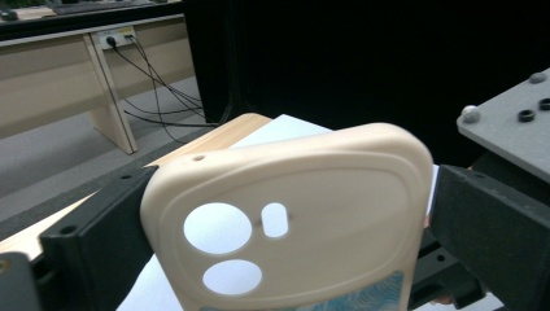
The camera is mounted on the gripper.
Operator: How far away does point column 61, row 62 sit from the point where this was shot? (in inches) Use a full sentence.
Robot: The camera sees point column 61, row 62 at a depth of 49.1 in.
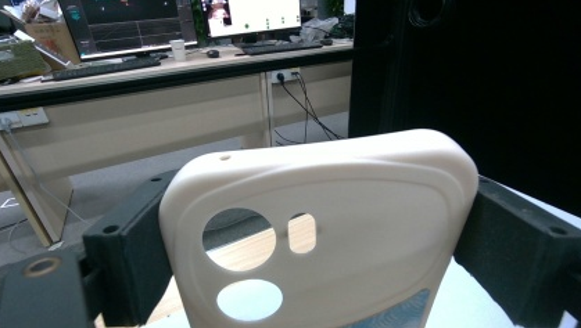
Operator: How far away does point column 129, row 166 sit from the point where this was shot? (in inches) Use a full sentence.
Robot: The camera sees point column 129, row 166 at a depth of 82.3 in.
